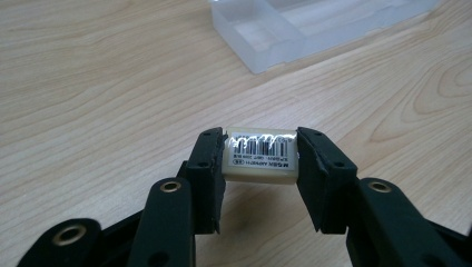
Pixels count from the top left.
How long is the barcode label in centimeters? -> Around 2.5 centimeters long.
